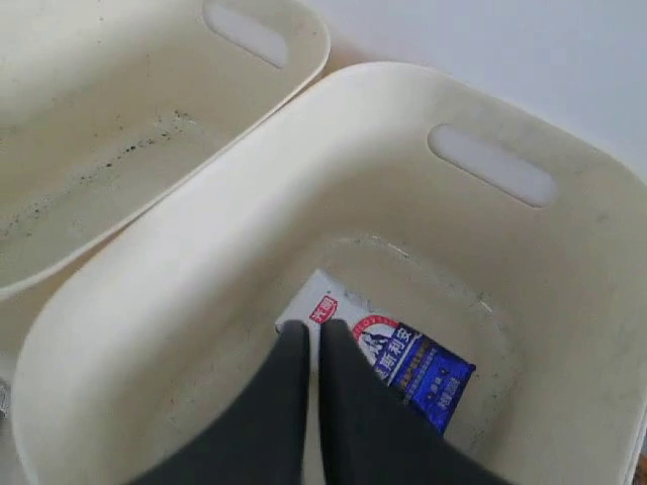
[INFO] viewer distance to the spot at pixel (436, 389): 10 in.
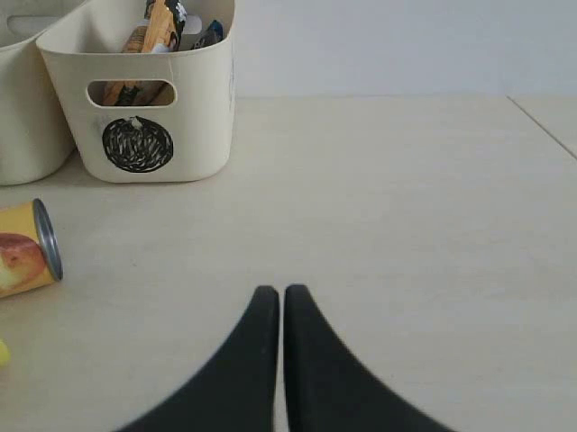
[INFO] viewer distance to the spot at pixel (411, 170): 20 in.
